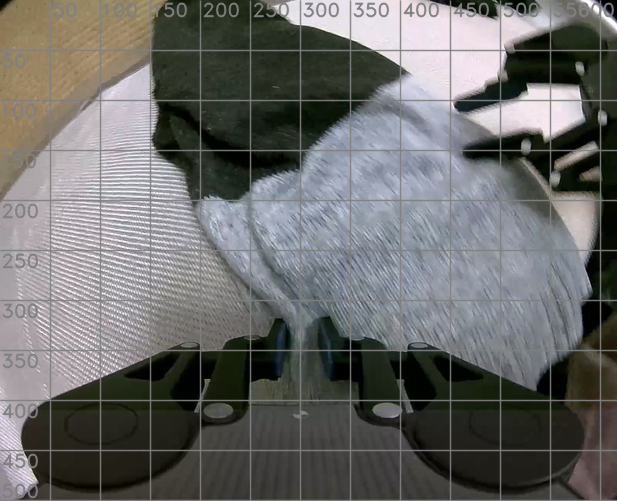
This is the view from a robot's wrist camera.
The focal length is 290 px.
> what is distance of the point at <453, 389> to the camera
6.6 centimeters
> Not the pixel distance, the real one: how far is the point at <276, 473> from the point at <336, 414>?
2.2 centimeters
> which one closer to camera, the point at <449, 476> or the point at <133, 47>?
the point at <449, 476>
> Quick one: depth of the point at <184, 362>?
7.8 centimeters
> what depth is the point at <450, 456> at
4.4 centimeters
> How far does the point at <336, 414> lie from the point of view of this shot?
6.1 centimeters
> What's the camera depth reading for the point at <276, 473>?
4.3 centimeters
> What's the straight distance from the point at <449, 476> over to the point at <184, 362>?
7.6 centimeters
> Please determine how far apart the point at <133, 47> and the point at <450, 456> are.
48.8 centimeters
